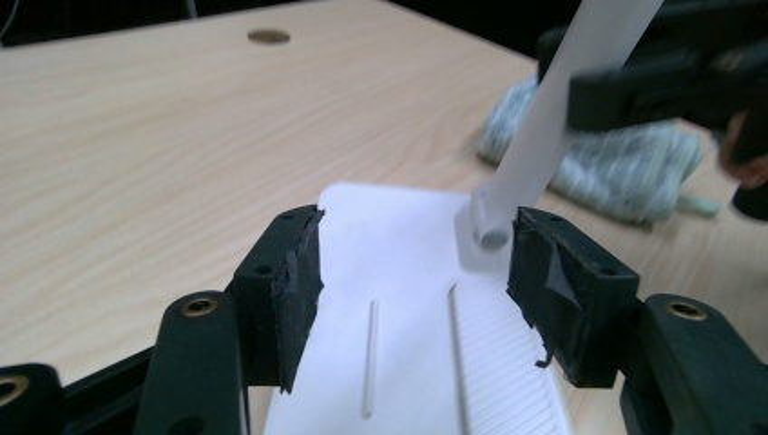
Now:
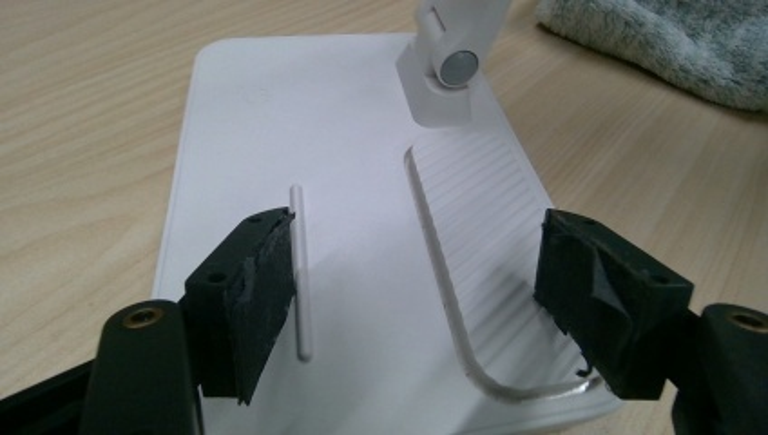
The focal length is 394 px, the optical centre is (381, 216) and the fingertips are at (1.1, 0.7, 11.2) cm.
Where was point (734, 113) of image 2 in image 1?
[616, 223]
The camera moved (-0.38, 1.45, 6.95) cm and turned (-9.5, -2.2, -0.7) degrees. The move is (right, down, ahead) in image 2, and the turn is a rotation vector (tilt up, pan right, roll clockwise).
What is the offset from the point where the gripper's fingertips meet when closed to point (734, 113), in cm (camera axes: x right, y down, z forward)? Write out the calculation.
Match in image 1: (616, 223)
Lens distortion: small
With the camera's turn undone = (616, 223) rotated by (9.5, 2.2, 0.7) degrees = (640, 160)
Disparity in x = 640 − 734 = -94 px
Pixels from centre = 640 − 381 = 259 px
Depth = (focal length × move right − pixels from centre × move ahead) / disparity = (394 × (-0.38) − 259 × 6.95) / (-94) = (-149.72 − 1800.05) / (-94) = -1949.77 / (-94) = 20.7 cm
Right of the camera ≈ 18.7 cm
Down from the camera ≈ -5.5 cm
From the fingertips = (right, down, depth) − fingertips = (18.7, -5.5, 20.7) − (1.1, 0.7, 11.2) = (17.6, -6.2, 9.5) cm
Is that point where the fingertips would close? no
